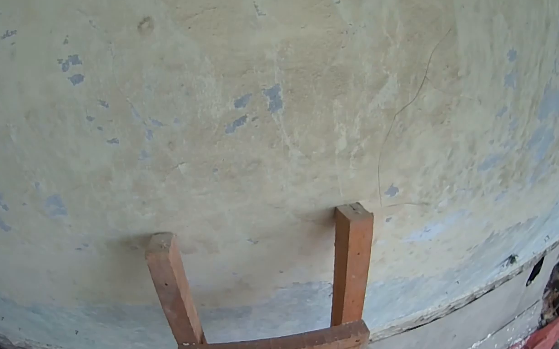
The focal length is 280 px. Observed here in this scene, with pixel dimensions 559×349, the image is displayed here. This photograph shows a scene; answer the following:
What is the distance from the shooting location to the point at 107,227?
0.377m

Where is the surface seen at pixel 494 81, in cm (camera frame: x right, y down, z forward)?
(34.8, -14.9, 33.0)

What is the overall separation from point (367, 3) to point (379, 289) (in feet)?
2.495

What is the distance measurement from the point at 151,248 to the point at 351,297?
12.68 inches

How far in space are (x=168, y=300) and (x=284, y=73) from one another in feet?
1.141

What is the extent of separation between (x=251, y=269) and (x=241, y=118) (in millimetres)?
323

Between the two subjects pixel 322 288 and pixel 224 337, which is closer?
pixel 322 288

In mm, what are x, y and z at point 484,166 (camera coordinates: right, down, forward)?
(413, -19, 452)

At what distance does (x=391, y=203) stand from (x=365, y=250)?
103 mm

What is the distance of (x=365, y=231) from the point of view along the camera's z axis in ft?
1.272

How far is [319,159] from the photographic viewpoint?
1.195ft

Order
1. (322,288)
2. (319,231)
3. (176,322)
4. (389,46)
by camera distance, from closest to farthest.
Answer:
(389,46), (176,322), (319,231), (322,288)

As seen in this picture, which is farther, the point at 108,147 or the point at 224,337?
the point at 224,337

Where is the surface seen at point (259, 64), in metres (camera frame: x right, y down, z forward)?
(-0.019, -0.113, 0.270)

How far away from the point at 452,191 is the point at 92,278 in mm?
770

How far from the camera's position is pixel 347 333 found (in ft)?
1.357

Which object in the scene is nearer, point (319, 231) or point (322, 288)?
point (319, 231)

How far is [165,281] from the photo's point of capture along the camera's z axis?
0.352 m

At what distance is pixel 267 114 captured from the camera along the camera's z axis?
310 mm

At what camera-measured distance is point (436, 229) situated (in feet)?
1.866

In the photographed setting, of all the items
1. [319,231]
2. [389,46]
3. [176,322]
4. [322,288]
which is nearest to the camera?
[389,46]

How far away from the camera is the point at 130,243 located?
409mm

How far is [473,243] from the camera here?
0.717 metres
